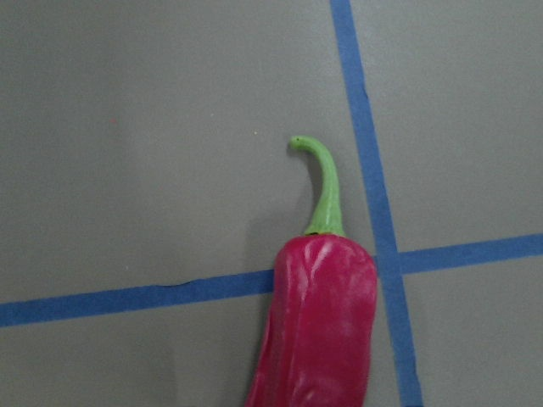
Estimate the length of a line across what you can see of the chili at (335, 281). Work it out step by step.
True span ≈ 4.0 cm
Opposite edges: (274, 271), (377, 288)
Span in the image = √((377 - 274)² + (288 - 271)²) = 104 px
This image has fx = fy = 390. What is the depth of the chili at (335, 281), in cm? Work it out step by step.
Depth = focal length × true span / span in the image = 390 × 4.0 / 104 = 15.0 cm
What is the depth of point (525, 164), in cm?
18.5
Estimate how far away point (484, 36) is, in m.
0.192
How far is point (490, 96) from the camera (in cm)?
18.8
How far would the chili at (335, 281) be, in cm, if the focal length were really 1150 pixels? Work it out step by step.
Depth = focal length × true span / span in the image = 1150 × 4.0 / 104 = 44.2 cm
